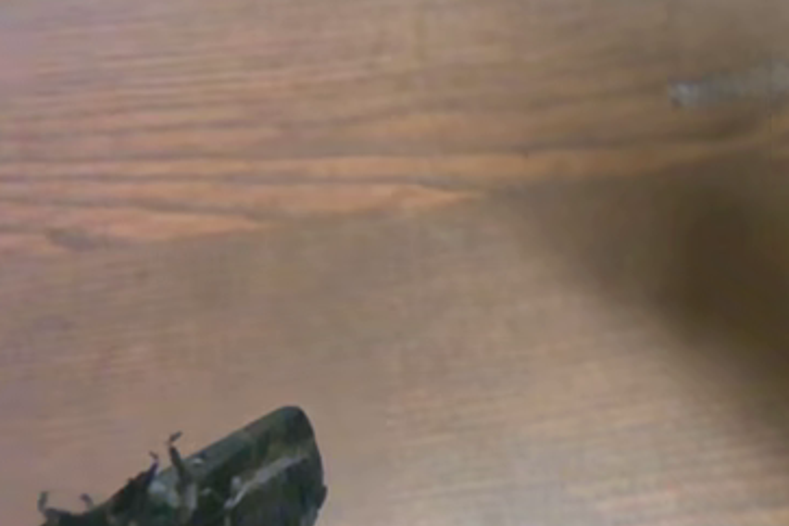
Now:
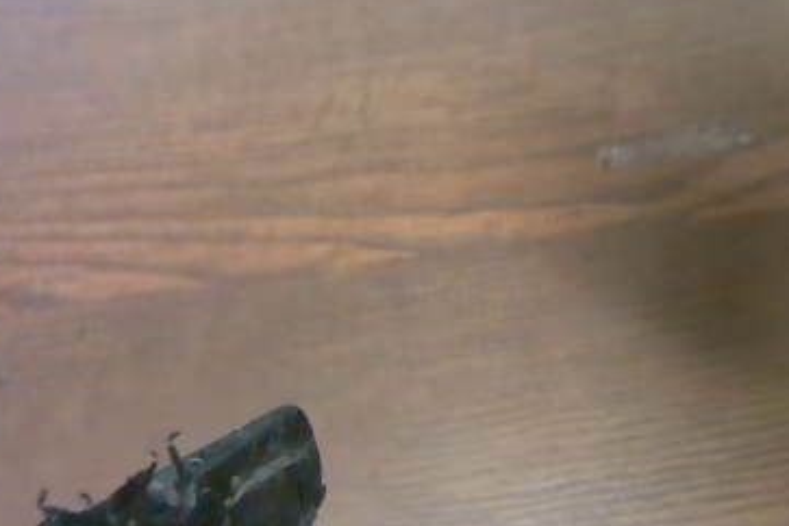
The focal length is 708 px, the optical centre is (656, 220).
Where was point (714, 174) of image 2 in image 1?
[784, 113]
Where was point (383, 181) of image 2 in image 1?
[446, 120]
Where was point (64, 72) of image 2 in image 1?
[100, 7]
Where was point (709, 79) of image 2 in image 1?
[775, 17]
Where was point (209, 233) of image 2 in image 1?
[269, 173]
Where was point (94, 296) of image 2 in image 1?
[154, 238]
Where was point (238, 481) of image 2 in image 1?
on the gripper
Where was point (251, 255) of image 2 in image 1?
[314, 195]
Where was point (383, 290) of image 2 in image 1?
[454, 230]
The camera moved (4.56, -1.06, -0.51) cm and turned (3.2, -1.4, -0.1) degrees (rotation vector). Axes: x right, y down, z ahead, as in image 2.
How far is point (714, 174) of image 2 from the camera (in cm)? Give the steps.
Same point in image 1: (784, 113)
Lens distortion: small
Corrected for the turn = (784, 113) rotated by (-3.2, 1.4, 0.1) degrees = (801, 153)
Shift in x = 801 − 714 = 87 px
Pixels from centre = 801 − 656 = 145 px
Depth = (focal length × move right − pixels from centre × move ahead) / shift = (708 × 4.56 − 145 × (-0.51)) / 87 = (3228.48 − (-73.95)) / 87 = 3302.43 / 87 = 38.0 cm
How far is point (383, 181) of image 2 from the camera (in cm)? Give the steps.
Same point in image 1: (446, 120)
Lens distortion: small
Corrected for the turn = (446, 120) rotated by (-3.2, 1.4, 0.1) degrees = (466, 160)
Shift in x = 466 − 383 = 83 px
Pixels from centre = 466 − 656 = -190 px
Depth = (focal length × move right − pixels from centre × move ahead) / shift = (708 × 4.56 − (-190) × (-0.51)) / 83 = (3228.48 − 96.9) / 83 = 3131.58 / 83 = 37.7 cm
